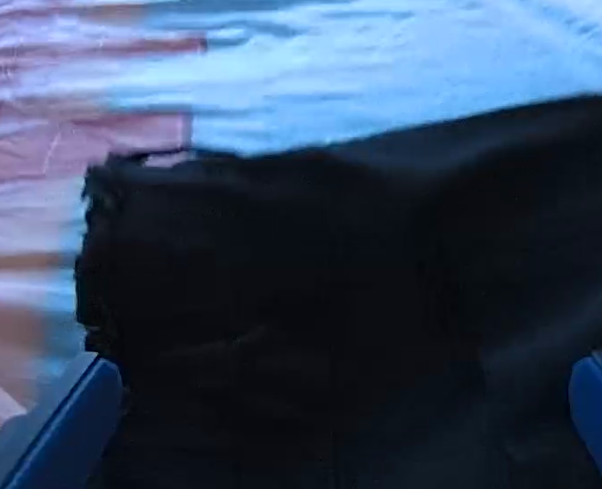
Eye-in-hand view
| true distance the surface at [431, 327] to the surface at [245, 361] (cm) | 4.6 |
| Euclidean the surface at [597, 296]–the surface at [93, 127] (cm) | 22.7 |
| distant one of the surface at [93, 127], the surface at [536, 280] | surface at [93, 127] |
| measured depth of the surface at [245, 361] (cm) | 12.5 |
